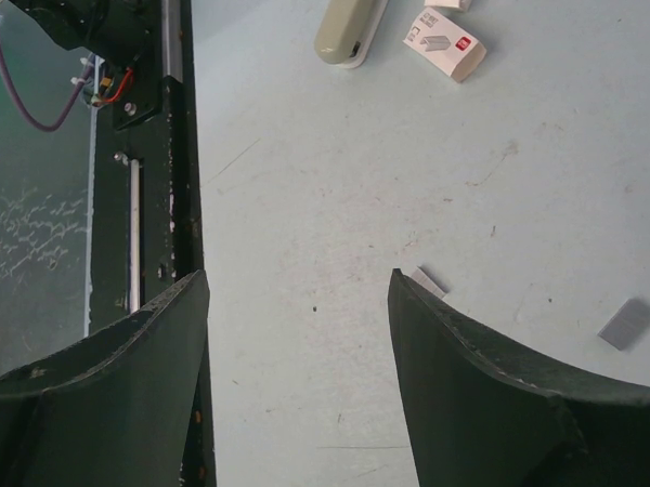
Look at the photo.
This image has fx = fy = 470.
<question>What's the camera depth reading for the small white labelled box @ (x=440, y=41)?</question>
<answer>12.9 inches</answer>
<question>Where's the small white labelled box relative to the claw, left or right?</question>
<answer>right</answer>
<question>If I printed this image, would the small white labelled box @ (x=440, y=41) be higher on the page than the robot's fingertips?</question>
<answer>yes</answer>
